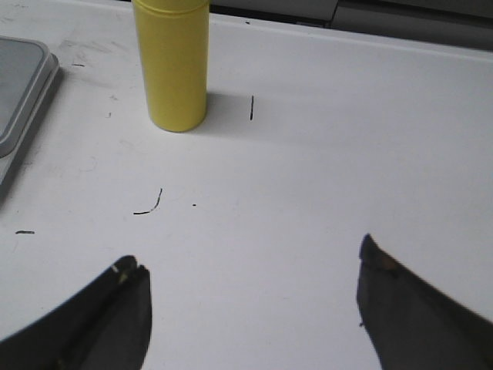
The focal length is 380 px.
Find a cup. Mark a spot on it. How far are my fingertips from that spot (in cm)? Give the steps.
Where the fingertips would meet: pixel (253, 280), depth ≈ 11.7 cm
Cup: pixel (172, 26), depth ≈ 30.0 cm
Ahead = object depth - fingertip depth = 30.0 - 11.7 = 18.3 cm
Right of the fingertips ≈ -6.0 cm
Down from the fingertips ≈ -14.9 cm
Distance = √(ahead² + right² + down²) = √(18.3² + (-6.0)² + (-14.9)²) = 24.3 cm
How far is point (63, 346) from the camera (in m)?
0.069
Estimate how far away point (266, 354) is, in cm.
30.3
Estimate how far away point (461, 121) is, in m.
0.474
